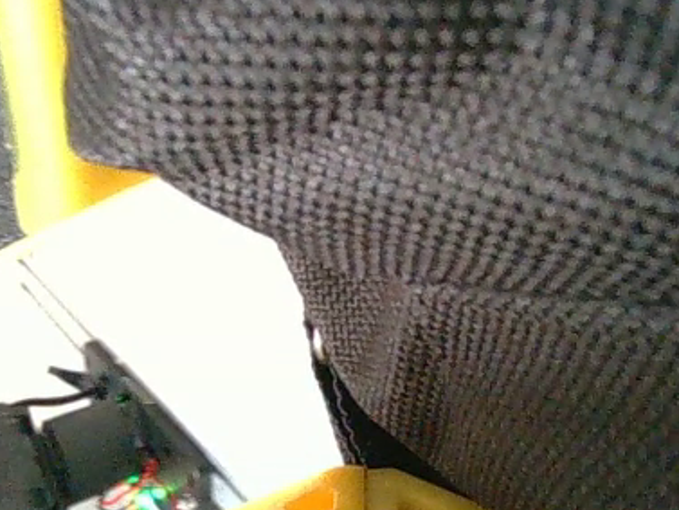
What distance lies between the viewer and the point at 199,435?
0.450 meters

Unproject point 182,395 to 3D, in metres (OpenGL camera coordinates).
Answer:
(-0.100, -0.090, -0.458)

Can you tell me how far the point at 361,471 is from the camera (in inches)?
3.46

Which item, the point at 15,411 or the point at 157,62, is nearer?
the point at 157,62

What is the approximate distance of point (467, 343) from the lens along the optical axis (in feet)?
0.201

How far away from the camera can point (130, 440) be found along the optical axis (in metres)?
0.500

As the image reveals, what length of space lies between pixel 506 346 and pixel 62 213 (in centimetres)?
3.7

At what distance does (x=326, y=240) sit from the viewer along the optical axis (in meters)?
0.061

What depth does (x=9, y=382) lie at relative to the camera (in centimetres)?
78.2

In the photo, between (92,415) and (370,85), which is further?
(92,415)

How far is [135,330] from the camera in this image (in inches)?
19.75

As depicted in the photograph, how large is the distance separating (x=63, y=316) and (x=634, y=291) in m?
0.664

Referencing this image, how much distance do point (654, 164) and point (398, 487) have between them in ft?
0.177

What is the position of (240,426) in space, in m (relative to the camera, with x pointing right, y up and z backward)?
(-0.055, -0.095, -0.396)

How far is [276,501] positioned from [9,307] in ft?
2.498

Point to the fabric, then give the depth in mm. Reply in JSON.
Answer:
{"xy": [598, 177], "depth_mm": 44}

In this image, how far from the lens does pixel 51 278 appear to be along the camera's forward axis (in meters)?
0.660
